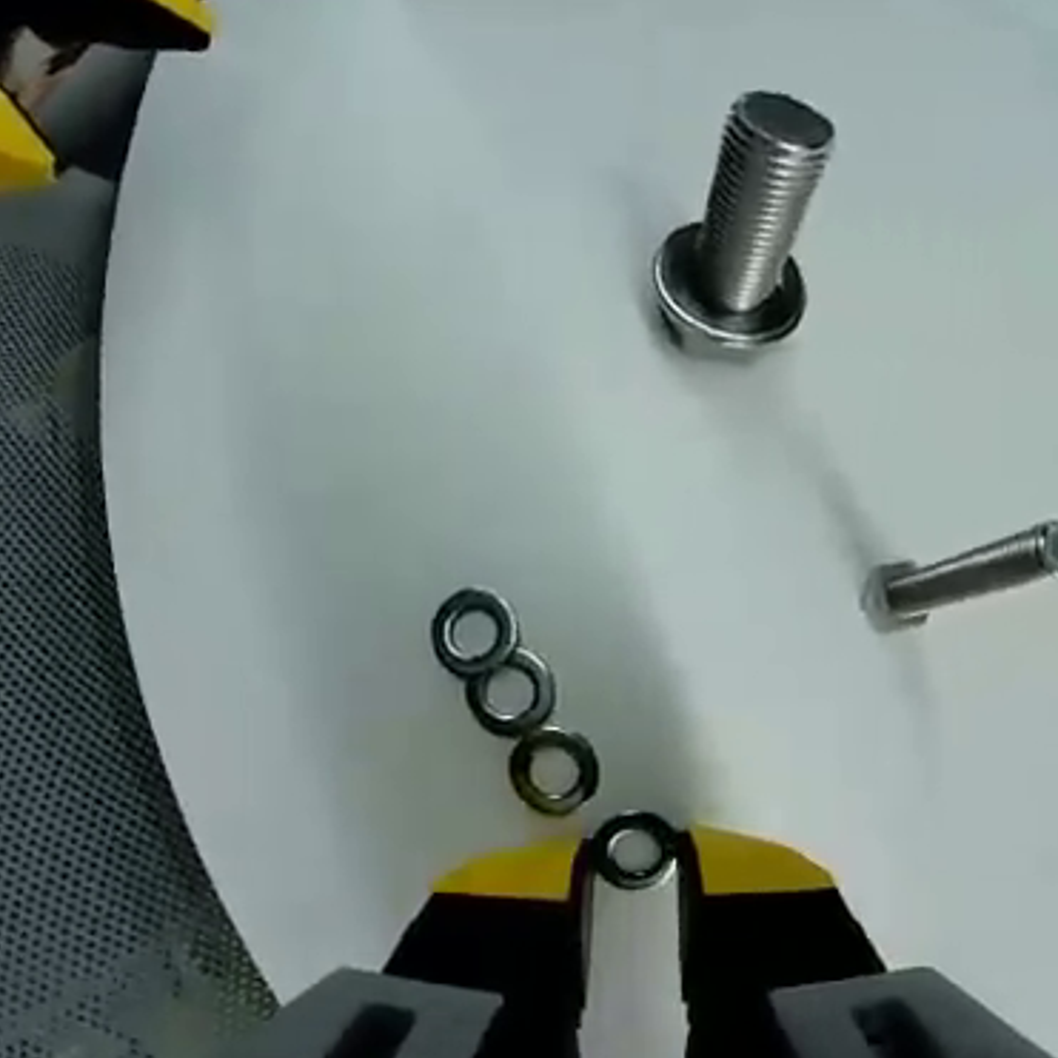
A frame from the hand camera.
How much jaw opening does the washer located at (554, 802) require?
19 millimetres
Tell me the distance from the camera to the washer located at (554, 802).
124 millimetres
